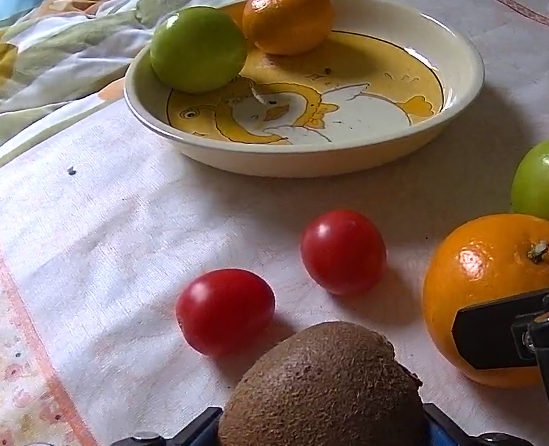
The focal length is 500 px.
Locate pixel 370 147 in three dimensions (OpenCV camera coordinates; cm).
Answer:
(3.9, -3.2, 20.3)

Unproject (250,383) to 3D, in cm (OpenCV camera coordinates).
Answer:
(-0.7, 4.2, 12.7)

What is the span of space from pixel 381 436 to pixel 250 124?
0.631ft

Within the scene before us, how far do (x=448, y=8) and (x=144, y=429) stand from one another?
1.323ft

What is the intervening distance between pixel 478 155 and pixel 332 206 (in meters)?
0.088

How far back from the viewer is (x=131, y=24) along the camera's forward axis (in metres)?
0.773

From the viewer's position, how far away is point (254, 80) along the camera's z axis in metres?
0.302

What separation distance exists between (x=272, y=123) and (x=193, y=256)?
0.304 ft

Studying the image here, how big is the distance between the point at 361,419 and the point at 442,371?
6.5 centimetres

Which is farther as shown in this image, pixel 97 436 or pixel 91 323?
pixel 91 323

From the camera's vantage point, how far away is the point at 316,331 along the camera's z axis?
0.440 ft

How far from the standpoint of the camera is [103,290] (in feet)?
0.674

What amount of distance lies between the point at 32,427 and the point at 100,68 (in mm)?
664

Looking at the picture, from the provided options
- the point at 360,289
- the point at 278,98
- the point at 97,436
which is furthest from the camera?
the point at 278,98

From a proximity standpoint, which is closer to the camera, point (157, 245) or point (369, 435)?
point (369, 435)

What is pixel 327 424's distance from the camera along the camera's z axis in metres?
0.112

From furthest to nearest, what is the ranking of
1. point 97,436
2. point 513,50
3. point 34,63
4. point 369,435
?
point 34,63 → point 513,50 → point 97,436 → point 369,435

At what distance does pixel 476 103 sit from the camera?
0.281 meters

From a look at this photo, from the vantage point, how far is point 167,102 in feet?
0.936

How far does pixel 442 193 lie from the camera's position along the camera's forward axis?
0.742ft

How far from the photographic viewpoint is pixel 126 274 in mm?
210

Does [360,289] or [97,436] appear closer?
[97,436]

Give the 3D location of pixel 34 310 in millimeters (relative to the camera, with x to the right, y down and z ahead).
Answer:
(-109, 35, 202)
